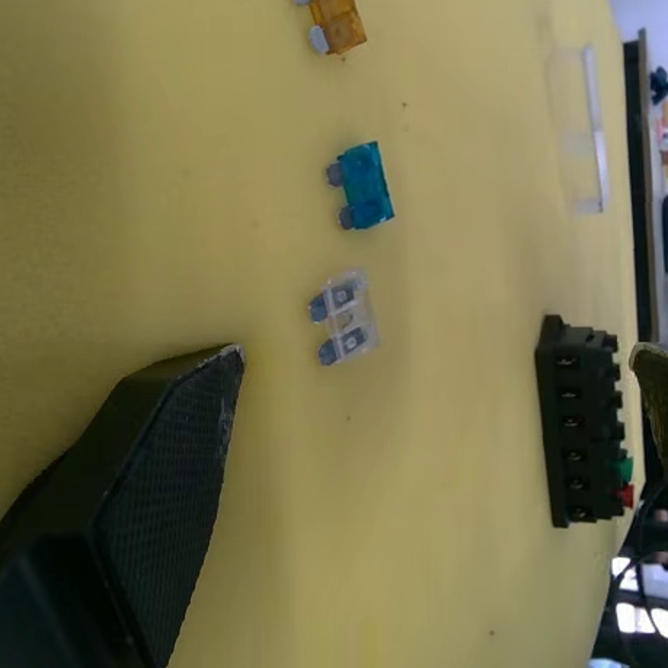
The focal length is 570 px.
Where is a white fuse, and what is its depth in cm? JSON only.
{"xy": [342, 315], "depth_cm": 12.2}
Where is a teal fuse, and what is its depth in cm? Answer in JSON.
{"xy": [360, 185], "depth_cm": 12.9}
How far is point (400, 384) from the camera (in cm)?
14.3
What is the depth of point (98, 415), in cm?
7.0
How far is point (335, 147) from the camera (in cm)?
12.5
